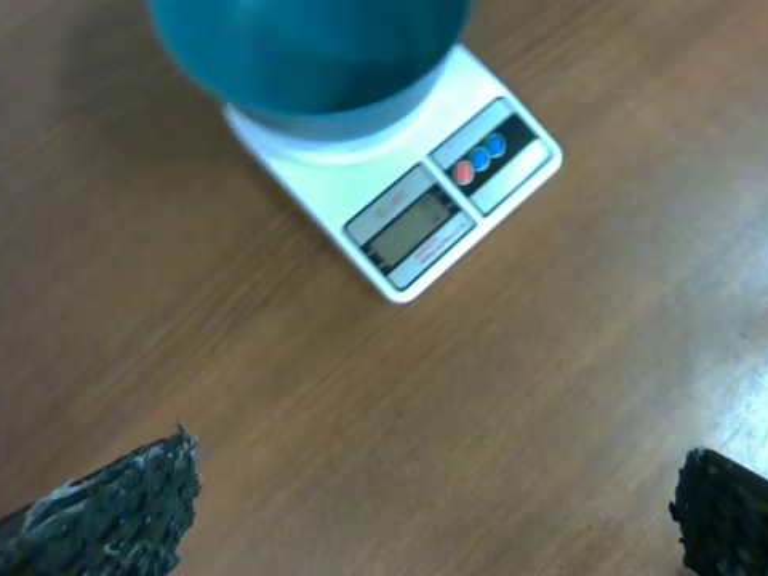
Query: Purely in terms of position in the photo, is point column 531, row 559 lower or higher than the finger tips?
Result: Lower
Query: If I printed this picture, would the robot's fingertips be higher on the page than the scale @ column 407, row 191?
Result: No
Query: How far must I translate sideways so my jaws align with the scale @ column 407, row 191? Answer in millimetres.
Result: Left 25 millimetres
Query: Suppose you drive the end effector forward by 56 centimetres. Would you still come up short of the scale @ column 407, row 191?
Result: No
